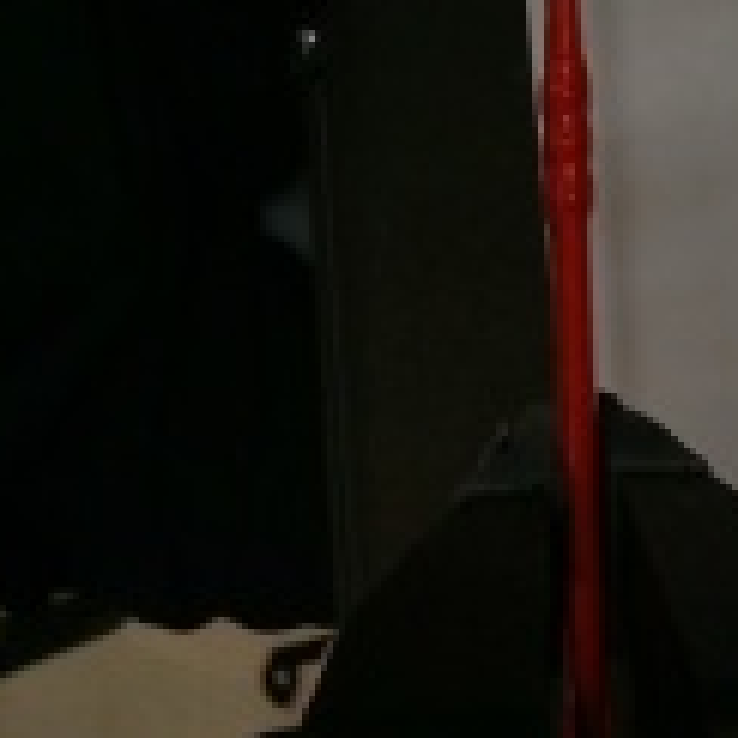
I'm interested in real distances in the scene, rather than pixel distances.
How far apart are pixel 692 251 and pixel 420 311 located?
11.0 cm

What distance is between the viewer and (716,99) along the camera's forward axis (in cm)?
28.3

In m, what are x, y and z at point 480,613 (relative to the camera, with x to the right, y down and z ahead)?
(0.010, 0.017, 0.087)

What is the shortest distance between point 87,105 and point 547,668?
54.5 centimetres

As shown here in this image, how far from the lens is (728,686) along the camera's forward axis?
7.2 centimetres

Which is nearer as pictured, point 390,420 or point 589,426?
point 589,426

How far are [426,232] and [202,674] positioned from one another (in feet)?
3.73

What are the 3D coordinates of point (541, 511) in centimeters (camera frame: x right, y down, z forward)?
(1.9, 1.2, 10.4)

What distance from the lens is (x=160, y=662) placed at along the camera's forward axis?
1.47 metres

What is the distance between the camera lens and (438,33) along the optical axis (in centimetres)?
35.5

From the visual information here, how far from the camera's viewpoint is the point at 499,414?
0.34 metres

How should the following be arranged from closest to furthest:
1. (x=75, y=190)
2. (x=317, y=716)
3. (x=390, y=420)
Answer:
(x=317, y=716), (x=390, y=420), (x=75, y=190)

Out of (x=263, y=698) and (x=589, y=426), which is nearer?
(x=589, y=426)

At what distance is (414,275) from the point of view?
363 millimetres

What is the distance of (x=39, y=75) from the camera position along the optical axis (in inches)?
22.59

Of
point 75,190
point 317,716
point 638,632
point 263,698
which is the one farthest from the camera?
point 263,698

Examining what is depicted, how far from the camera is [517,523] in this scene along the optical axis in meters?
0.10

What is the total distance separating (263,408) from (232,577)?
8.5cm

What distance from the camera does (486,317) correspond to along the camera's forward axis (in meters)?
0.34

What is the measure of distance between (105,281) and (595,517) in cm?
50.5

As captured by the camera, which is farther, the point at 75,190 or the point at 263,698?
the point at 263,698

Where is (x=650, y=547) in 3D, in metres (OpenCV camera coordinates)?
(0.028, 0.014, 0.093)

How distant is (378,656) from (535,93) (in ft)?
0.88
